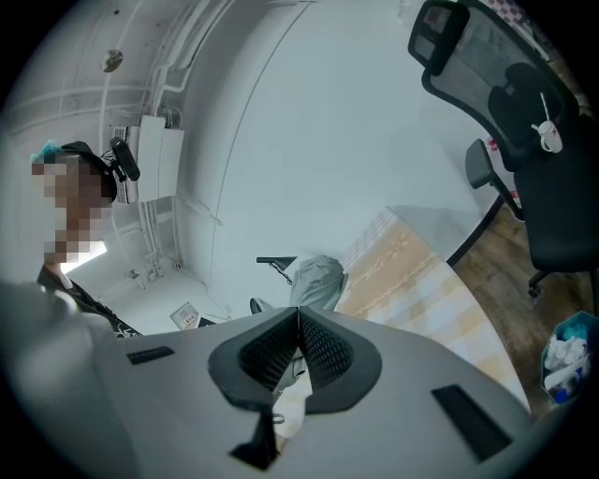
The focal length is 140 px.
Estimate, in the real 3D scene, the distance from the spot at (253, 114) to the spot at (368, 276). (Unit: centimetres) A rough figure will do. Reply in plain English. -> A straight line from the spot at (253, 114) to the spot at (368, 276) would be 144 centimetres long.
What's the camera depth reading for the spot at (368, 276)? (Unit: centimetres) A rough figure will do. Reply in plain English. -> The spot at (368, 276) lies at roughly 45 centimetres from the camera.
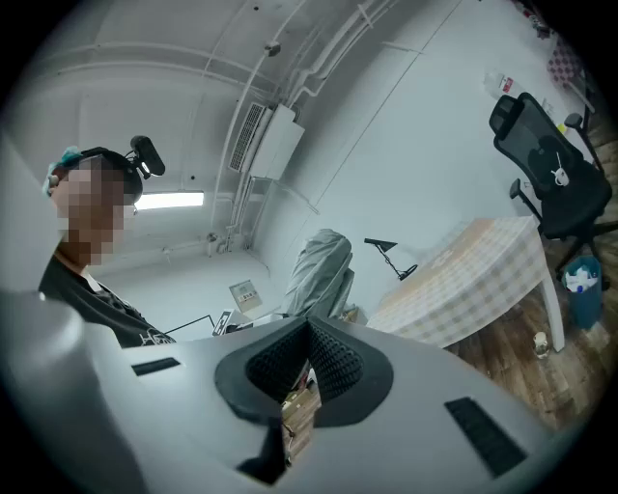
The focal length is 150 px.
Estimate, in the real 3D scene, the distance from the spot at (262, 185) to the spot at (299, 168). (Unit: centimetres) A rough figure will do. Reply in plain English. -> A straight line from the spot at (262, 185) to the spot at (299, 168) would be 81 centimetres long.
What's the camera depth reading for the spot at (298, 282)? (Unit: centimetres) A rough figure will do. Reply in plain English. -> The spot at (298, 282) lies at roughly 19 centimetres from the camera.
